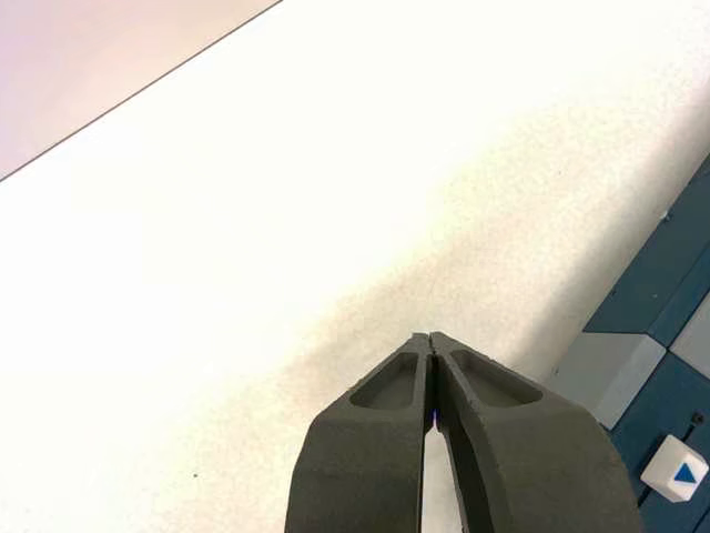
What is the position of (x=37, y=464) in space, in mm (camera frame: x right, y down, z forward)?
(-183, 115, 293)

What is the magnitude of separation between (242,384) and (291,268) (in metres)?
0.073

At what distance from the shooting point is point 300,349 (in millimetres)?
281

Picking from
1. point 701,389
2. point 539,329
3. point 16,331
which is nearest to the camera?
point 701,389

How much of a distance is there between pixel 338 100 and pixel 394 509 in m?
0.267

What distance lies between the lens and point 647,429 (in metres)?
0.169

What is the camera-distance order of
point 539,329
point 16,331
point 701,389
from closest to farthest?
point 701,389
point 539,329
point 16,331

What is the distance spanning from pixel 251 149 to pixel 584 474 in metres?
0.272

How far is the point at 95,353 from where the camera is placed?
29.7 cm

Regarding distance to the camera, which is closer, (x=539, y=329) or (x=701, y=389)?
(x=701, y=389)

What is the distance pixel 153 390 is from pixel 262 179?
0.456 ft

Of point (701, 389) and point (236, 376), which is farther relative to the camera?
point (236, 376)

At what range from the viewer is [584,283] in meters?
0.264

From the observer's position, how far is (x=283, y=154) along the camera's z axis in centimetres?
29.7

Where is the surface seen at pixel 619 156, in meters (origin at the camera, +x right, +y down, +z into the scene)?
(0.156, -0.065, 0.270)

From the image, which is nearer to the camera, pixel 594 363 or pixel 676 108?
pixel 594 363

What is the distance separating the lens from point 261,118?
0.991ft

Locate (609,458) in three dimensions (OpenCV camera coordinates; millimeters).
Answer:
(38, 29, 69)

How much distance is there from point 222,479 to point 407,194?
19.4 centimetres

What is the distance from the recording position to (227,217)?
0.297 m

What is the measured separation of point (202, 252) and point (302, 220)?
63 mm

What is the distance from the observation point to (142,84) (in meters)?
0.312

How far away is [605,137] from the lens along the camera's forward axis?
0.273 m
